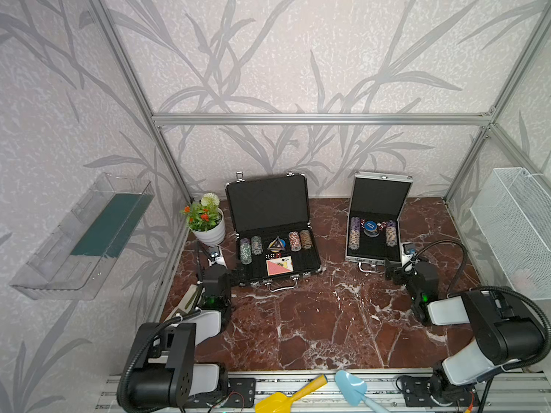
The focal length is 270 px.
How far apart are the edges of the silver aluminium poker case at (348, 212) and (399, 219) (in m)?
0.21
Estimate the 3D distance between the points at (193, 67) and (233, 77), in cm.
12.0
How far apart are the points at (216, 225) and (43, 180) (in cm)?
47.9
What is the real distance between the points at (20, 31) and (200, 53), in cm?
39.4
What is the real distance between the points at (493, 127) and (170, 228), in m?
1.29
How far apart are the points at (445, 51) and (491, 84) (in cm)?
20.8
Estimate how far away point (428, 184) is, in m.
1.22
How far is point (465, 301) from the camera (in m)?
0.53
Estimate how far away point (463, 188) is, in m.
1.18
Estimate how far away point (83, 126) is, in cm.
69.6
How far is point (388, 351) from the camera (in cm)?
82.3
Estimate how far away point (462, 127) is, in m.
1.01
